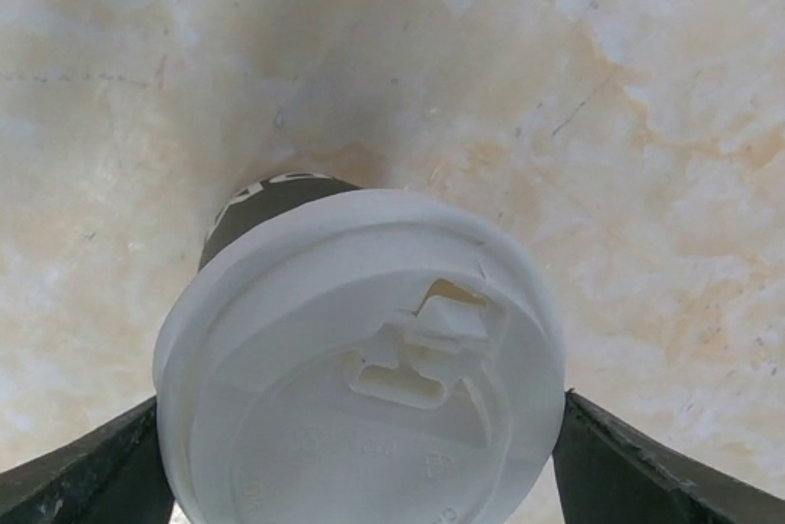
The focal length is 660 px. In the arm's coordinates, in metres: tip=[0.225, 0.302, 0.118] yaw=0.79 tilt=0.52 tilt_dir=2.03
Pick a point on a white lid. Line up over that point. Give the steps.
White lid: at (359, 363)
Where the gripper would land: (367, 404)
Offset right in the picture ≈ -0.005 m
Offset up in the picture ≈ 0.022 m
Picture right, in the arm's axes = (cos(yaw), sin(yaw)) = (cos(0.79), sin(0.79)) = (0.704, 0.710)
Picture up, in the arm's axes = (-sin(yaw), cos(yaw)) = (-0.710, 0.704)
Move = offset right * picture right + offset up * picture up = -0.005 * (0.704, 0.710) + 0.022 * (-0.710, 0.704) = (-0.019, 0.012) m
Goal = tip + move = (0.225, 0.302) + (-0.019, 0.012) = (0.206, 0.314) m
Distance to move = sqrt((-0.019)^2 + 0.012^2) = 0.022 m
Lined up already (within 0.02 m)? 0.022 >= 0.02, so no
